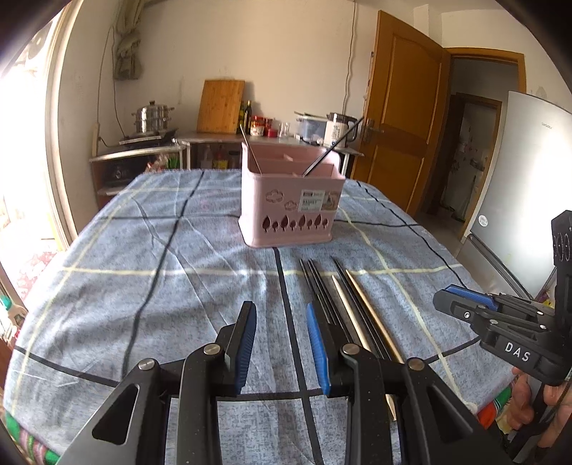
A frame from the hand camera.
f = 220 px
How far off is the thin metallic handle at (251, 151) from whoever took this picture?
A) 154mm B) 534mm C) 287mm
C
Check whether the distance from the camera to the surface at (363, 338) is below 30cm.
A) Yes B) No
A
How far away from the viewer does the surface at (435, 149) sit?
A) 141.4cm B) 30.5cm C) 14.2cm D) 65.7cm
A
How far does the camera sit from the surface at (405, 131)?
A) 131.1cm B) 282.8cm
A
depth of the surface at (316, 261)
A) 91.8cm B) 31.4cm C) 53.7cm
B
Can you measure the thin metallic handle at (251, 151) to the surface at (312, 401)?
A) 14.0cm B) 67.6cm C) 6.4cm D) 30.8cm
D
